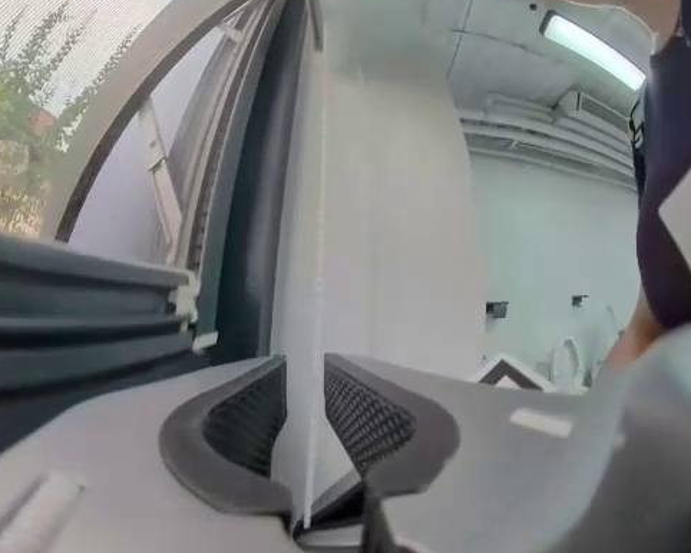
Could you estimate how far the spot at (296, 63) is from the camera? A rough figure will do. roughly 23 cm
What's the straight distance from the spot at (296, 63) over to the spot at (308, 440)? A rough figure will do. roughly 51 cm
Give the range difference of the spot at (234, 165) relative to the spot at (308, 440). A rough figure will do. roughly -3 cm
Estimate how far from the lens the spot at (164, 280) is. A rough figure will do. roughly 12 cm
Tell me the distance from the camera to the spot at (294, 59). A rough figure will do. roughly 23 cm
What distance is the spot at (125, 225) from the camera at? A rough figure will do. roughly 19 cm
